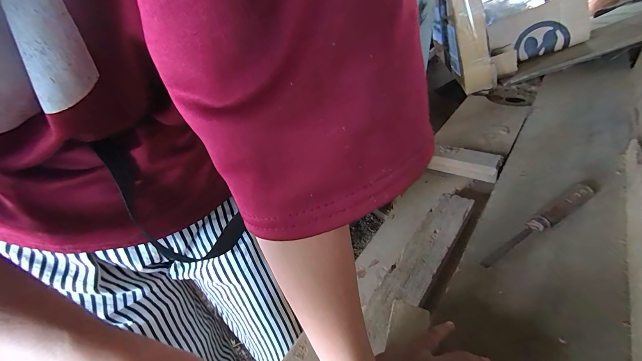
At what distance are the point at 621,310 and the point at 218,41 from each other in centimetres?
44.8

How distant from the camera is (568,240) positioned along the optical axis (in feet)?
1.204

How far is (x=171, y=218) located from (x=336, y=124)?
0.278 meters

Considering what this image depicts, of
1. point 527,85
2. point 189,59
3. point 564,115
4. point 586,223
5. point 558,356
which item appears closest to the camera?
point 189,59

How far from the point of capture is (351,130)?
116 millimetres

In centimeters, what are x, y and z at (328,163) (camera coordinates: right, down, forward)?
(0.3, -0.8, 12.0)

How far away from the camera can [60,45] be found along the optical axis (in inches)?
4.87

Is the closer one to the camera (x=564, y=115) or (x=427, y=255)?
(x=427, y=255)

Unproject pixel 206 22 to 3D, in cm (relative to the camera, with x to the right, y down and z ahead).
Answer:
(-4.3, -6.0, 10.4)

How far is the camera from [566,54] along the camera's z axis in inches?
34.59

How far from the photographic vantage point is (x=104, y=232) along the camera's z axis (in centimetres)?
28.1

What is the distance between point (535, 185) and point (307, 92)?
50.6 centimetres

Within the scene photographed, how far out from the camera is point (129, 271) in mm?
351

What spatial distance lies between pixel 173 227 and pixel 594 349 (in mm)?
458

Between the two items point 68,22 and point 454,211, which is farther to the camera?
point 454,211

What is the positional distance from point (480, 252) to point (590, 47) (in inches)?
36.69

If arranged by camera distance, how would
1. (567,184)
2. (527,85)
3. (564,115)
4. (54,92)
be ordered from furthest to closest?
1. (527,85)
2. (564,115)
3. (567,184)
4. (54,92)

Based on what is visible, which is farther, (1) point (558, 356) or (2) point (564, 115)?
(2) point (564, 115)

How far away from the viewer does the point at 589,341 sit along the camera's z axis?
0.273 meters

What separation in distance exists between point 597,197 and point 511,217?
0.412ft

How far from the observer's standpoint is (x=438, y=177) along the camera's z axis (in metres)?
0.635

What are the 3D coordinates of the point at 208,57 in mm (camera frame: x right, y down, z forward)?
(-45, -49, 109)

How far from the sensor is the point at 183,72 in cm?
11.4
